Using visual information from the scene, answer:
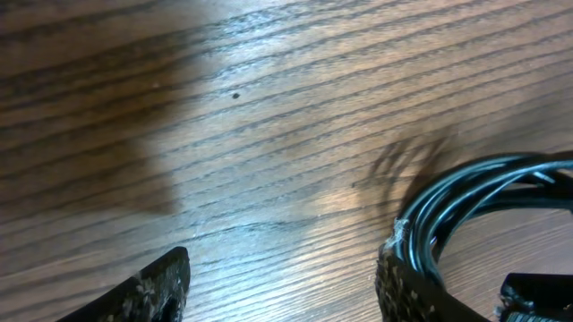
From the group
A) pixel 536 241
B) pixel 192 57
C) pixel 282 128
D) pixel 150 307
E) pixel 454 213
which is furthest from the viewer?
pixel 536 241

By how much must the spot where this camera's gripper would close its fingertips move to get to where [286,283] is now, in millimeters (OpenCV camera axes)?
(1, 27, 48)

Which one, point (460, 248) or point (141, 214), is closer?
point (141, 214)

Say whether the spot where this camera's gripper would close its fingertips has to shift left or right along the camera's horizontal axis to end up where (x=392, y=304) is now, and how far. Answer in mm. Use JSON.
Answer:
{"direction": "right", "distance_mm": 31}

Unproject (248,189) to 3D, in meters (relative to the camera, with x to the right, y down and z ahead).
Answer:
(-0.015, 0.011, 0.115)

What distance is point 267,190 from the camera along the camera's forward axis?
0.389 ft

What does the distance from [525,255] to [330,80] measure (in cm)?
23.3

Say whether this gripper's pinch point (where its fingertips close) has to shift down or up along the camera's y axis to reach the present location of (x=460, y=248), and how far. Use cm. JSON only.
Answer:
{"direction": "down", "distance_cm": 2.3}

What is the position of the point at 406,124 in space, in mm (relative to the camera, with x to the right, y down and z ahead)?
(54, -17, 132)

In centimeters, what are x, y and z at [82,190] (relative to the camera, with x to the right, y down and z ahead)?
(-6.6, 1.0, 9.4)

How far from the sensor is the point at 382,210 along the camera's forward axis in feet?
0.486

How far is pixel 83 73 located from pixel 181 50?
1.10 inches

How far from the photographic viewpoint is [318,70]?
107mm

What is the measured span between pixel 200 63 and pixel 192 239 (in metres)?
0.067

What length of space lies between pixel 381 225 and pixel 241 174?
84 millimetres

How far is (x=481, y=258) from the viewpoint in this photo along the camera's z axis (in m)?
0.204

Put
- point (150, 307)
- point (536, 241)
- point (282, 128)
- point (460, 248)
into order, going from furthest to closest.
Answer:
point (536, 241)
point (460, 248)
point (282, 128)
point (150, 307)

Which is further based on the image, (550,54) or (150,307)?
(550,54)

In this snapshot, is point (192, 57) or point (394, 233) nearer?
point (192, 57)

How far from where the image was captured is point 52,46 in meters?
0.077

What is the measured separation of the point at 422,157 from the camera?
0.473ft

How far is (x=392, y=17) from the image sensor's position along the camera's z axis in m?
0.110

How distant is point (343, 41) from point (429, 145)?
71 mm

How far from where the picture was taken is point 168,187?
103 mm

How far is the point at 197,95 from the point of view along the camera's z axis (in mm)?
95

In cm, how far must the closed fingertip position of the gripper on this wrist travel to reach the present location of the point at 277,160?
4.0
